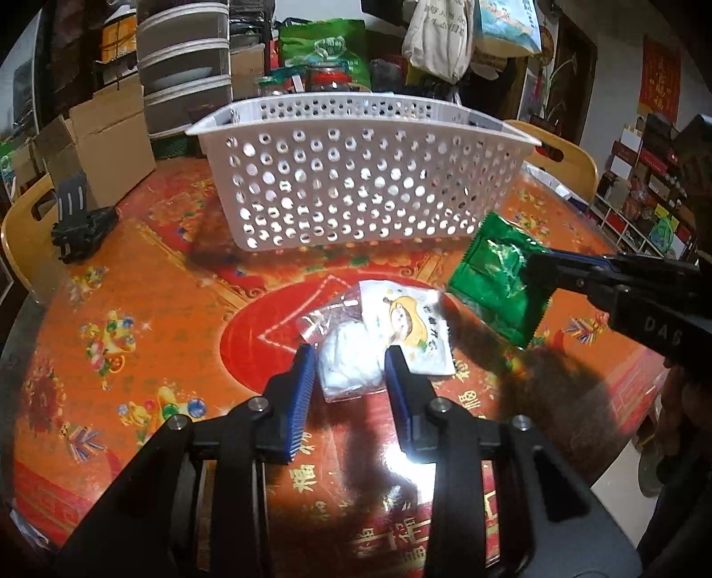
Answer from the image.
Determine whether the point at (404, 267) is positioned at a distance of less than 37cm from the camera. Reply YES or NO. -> YES
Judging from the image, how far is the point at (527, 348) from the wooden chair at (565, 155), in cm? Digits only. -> 76.2
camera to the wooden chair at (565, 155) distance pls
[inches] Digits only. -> 22.0
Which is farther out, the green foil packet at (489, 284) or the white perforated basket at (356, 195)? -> white perforated basket
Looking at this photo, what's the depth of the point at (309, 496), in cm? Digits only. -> 11.0
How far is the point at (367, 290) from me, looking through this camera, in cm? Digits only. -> 17.4
